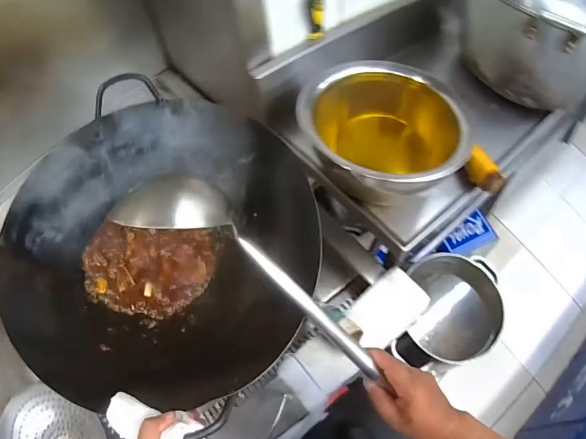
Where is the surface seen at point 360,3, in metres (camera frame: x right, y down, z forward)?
(0.150, -0.465, 0.804)

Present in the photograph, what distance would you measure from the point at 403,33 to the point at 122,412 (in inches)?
44.75

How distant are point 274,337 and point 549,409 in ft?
3.790

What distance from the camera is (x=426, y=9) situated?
42.03 inches

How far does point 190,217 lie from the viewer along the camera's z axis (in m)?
0.407

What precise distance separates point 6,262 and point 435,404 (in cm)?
58.4

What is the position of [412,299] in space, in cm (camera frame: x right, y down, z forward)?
(21.0, 13.5, 70.6)

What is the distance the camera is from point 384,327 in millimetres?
676

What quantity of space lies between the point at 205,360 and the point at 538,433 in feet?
3.529

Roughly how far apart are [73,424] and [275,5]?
87.0 cm

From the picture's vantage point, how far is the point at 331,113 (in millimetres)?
716

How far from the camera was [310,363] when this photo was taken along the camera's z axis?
0.671 meters

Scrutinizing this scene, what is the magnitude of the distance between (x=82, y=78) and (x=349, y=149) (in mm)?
528

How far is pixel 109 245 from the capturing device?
58.1 cm

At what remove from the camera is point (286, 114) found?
2.839ft

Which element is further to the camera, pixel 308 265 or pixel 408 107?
pixel 408 107

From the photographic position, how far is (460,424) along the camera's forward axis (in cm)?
40.9

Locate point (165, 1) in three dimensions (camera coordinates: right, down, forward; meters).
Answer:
(-0.269, -0.500, 0.819)

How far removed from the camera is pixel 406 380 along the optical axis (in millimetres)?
432
